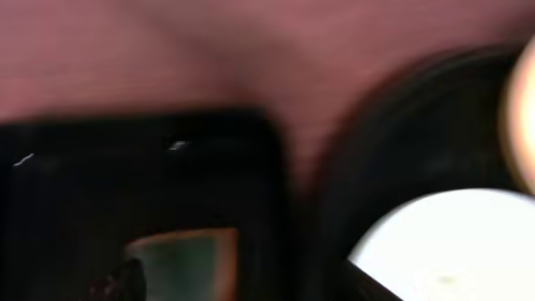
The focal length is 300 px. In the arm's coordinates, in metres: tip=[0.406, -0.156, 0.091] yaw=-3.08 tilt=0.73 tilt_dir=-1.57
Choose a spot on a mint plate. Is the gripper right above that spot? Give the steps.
Mint plate: pixel (451, 262)
Where the gripper would land: (229, 265)
Gap right in the picture ≈ 0.140 m
Gap up in the picture ≈ 0.001 m
Picture right, in the arm's axes = (cos(yaw), sin(yaw)) = (cos(-3.08), sin(-3.08)) = (-0.998, -0.062)
Picture up, in the arm's axes = (-sin(yaw), cos(yaw)) = (0.062, -0.998)
Move = gap right × picture right + gap up × picture up = 0.140 × (-0.998, -0.062) + 0.001 × (0.062, -0.998) = (-0.140, -0.010) m
Goal = tip + move = (0.406, -0.156) + (-0.140, -0.010) = (0.266, -0.166) m
Distance to move = √((-0.140)² + (-0.010)²) = 0.140 m
Lined up (within 0.02 m)? 0.140 ≥ 0.02, so no
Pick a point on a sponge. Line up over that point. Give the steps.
Sponge: pixel (186, 275)
Where the gripper would land: (229, 265)
Gap right in the picture ≈ -0.026 m
Gap up in the picture ≈ -0.006 m
Picture right, in the arm's axes = (cos(yaw), sin(yaw)) = (cos(-3.08), sin(-3.08)) = (-0.998, -0.062)
Picture up, in the arm's axes = (-sin(yaw), cos(yaw)) = (0.062, -0.998)
Move = gap right × picture right + gap up × picture up = -0.026 × (-0.998, -0.062) + (-0.006) × (0.062, -0.998) = (0.026, 0.008) m
Goal = tip + move = (0.406, -0.156) + (0.026, 0.008) = (0.432, -0.148) m
Distance to move = √(0.026² + 0.008²) = 0.027 m
Lined up to begin with (within 0.02 m)? 0.027 ≥ 0.02, so no
